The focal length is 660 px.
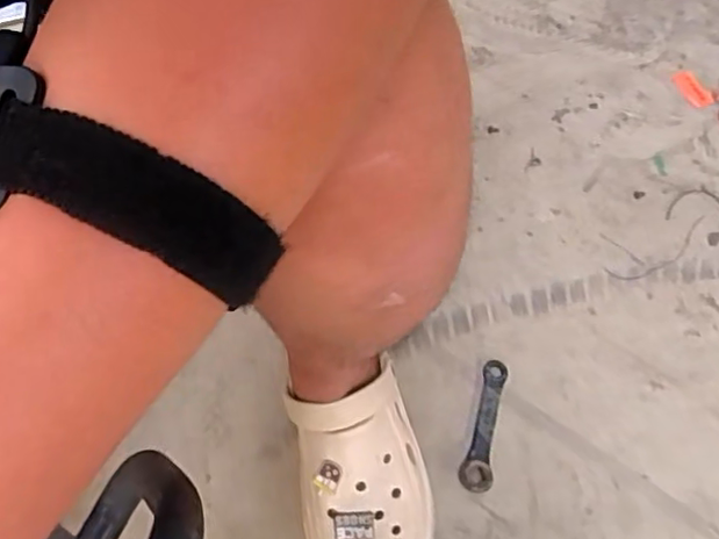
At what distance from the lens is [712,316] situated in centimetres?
77.3

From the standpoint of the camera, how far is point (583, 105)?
2.741 feet

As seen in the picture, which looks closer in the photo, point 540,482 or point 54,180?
point 54,180

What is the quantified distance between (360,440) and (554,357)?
23.9 centimetres

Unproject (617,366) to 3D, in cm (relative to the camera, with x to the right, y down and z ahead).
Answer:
(25.6, 8.8, 75.2)

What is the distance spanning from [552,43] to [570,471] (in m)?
0.51

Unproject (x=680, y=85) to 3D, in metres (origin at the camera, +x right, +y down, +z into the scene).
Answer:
(0.383, -0.232, 0.835)

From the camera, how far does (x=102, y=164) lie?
13.5cm

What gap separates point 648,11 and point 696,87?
12.6cm

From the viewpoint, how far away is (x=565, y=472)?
714mm

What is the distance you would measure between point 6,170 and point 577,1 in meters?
0.88

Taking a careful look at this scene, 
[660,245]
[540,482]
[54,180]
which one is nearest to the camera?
[54,180]

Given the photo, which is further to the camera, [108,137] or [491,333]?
[491,333]

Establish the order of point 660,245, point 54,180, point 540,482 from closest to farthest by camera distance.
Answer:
1. point 54,180
2. point 540,482
3. point 660,245

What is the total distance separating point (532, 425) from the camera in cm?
72.1

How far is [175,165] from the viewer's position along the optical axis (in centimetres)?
13.9

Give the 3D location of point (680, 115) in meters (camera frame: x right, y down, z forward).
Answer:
(0.377, -0.193, 0.828)

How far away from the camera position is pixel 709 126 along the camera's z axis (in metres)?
0.84

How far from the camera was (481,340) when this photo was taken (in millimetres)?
745

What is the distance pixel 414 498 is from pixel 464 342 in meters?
0.17

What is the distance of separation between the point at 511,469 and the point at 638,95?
45.9 centimetres

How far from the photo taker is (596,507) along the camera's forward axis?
70.7 cm
